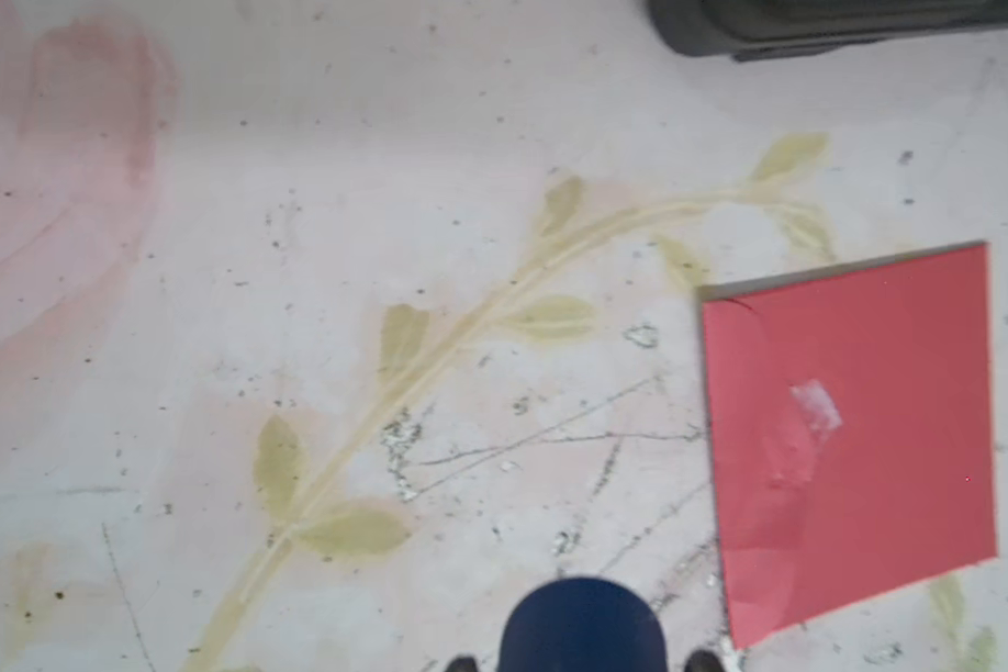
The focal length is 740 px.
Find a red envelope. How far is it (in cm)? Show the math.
Position in the image: (849, 365)
Edge pixels: (842, 274), (866, 598)
Span in the image = √((866 - 842)² + (598 - 274)²) = 325 px
True span ≈ 10.8 cm
Distance from the camera = focal length × true span / span in the image = 740 × 10.8 / 325 = 24.6 cm
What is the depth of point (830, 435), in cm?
24.5
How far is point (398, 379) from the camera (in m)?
0.205
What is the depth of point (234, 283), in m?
0.191
